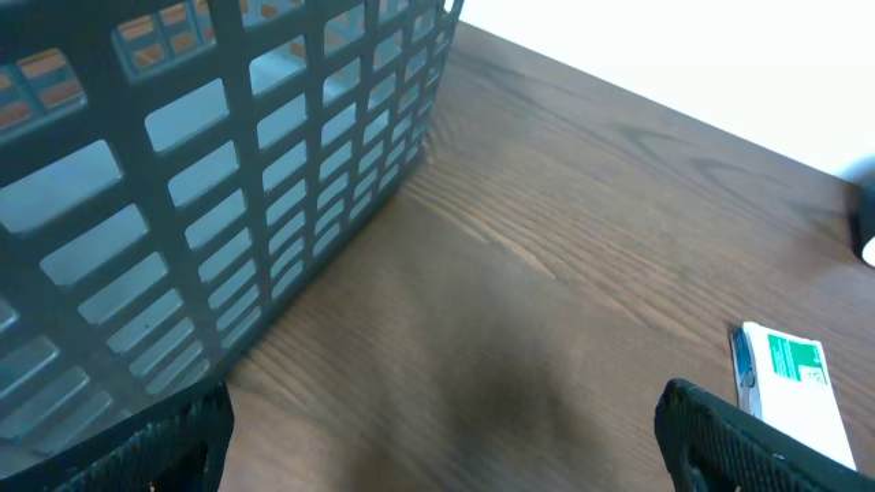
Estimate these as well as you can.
Q: Lateral offset direction of the white-and-green carton at (782, 373) relative to the TCP: left or right? Reply in plain English.
A: From what I can see, right.
Q: Is the gripper going to be short of the white-and-green carton at (782, 373) even after moving 6.4 centimetres in the direction it points? (Y/N)
A: Y
